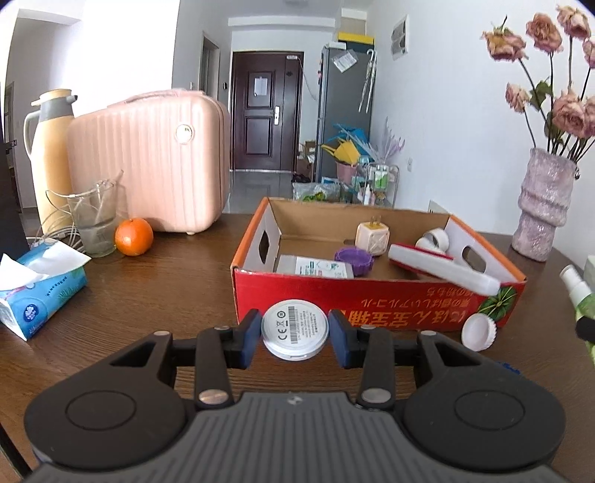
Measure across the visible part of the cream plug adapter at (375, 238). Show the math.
Actual size: about 5.1 cm
Edge pixels: (356, 235), (388, 241)
Size in pixels = sqrt((388 - 356)^2 + (241 - 235)^2) = 33 px
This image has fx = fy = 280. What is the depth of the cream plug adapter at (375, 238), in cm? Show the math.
Distance from the camera = focal length * actual size / size in pixels = 280 * 5.1 / 33 = 43.3 cm
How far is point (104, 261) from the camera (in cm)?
37.2
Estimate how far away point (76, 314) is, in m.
0.256
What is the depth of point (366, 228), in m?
0.406
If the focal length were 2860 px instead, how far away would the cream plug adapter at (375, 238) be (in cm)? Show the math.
Distance from the camera = focal length * actual size / size in pixels = 2860 * 5.1 / 33 = 442.0 cm
